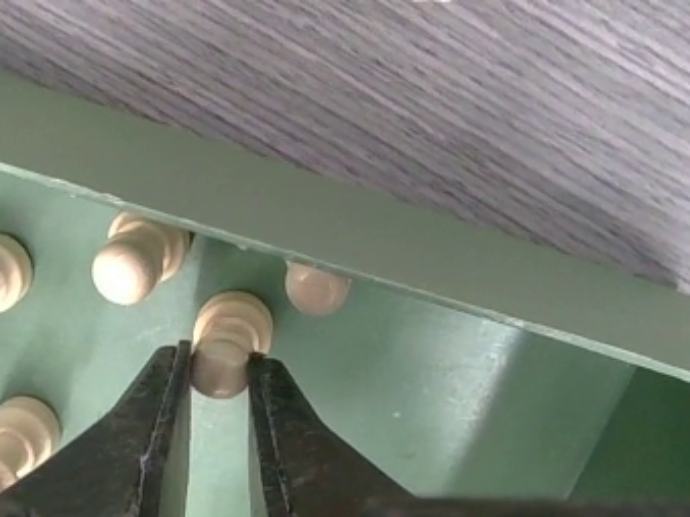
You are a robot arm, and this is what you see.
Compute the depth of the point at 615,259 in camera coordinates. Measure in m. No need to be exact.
The distance between the camera and the point at 615,259 comes out to 0.16m.
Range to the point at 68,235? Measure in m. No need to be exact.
The range from the camera to the point at 68,235 is 0.16m.
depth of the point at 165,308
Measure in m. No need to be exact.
Seen from the camera, the point at 165,308 lies at a depth of 0.16m.
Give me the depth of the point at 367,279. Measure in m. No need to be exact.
The image puts the point at 367,279 at a depth of 0.10m.
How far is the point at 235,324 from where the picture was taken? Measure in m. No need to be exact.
The camera sees the point at 235,324 at a depth of 0.15m.
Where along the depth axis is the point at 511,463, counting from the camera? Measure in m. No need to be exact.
The image puts the point at 511,463 at a depth of 0.17m.
